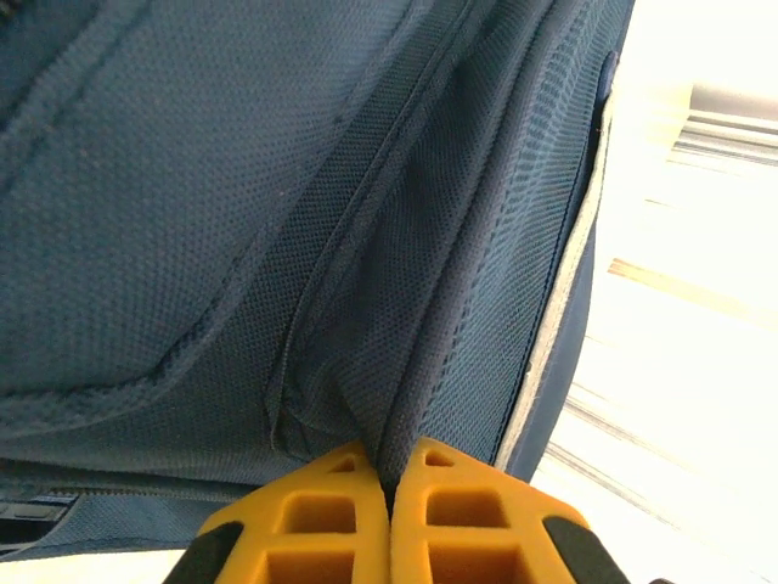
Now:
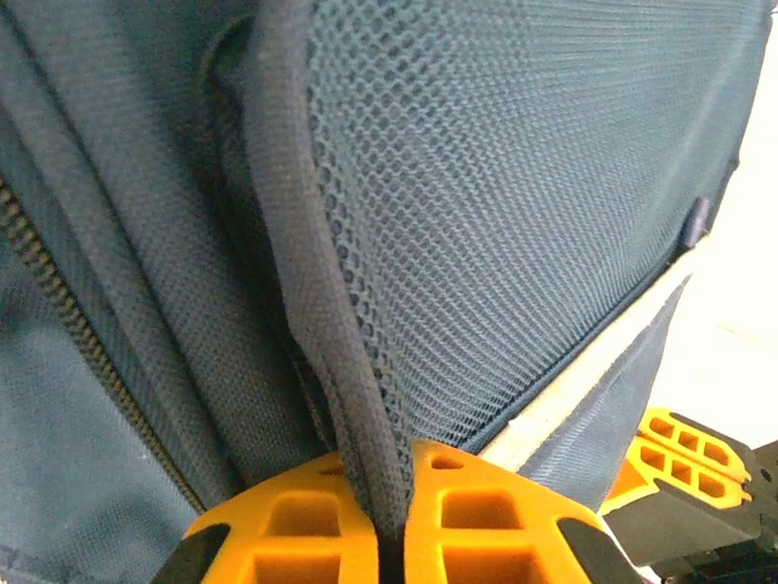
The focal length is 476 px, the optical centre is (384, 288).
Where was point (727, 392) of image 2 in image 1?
[550, 455]
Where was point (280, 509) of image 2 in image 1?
on the gripper
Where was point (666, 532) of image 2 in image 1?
hidden
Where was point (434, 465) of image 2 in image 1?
on the gripper
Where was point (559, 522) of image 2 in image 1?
on the gripper
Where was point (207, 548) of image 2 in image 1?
on the gripper
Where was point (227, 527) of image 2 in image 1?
on the gripper
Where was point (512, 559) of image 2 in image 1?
on the gripper
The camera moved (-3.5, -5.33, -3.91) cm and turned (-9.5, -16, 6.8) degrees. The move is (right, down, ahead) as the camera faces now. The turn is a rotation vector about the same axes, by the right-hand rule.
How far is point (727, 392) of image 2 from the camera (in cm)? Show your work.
Same point in image 1: (550, 455)
Lens distortion: small
With the camera's turn undone = (550, 455) rotated by (9.5, 16, -6.8) degrees = (725, 358)
Shift in y = 358 − 392 = -34 px
Pixels from centre = 358 − 288 = 70 px
Depth = (focal length × move down − pixels from centre × move ahead) ÷ shift = (476 × (-5.33) − 70 × (-3.91)) ÷ (-34) = (-2537.08 − (-273.7)) ÷ (-34) = -2263.38 ÷ (-34) = 66.6 cm
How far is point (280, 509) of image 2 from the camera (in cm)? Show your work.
Same point in image 1: it moves with the camera, so can't triangulate
Depth ≈ 6.9 cm
